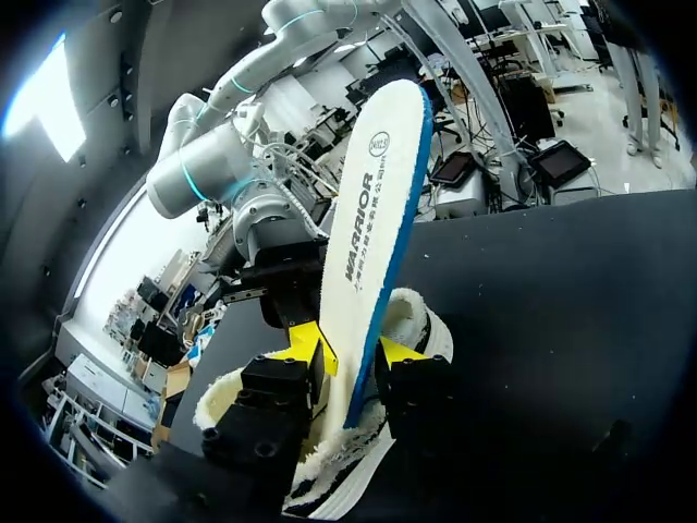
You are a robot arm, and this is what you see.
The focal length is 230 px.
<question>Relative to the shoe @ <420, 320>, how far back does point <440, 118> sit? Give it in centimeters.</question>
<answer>185.6 centimeters</answer>
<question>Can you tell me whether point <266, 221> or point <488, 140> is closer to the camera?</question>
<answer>Point <266, 221></answer>
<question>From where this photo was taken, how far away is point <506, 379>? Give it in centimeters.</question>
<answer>11.4 centimeters</answer>
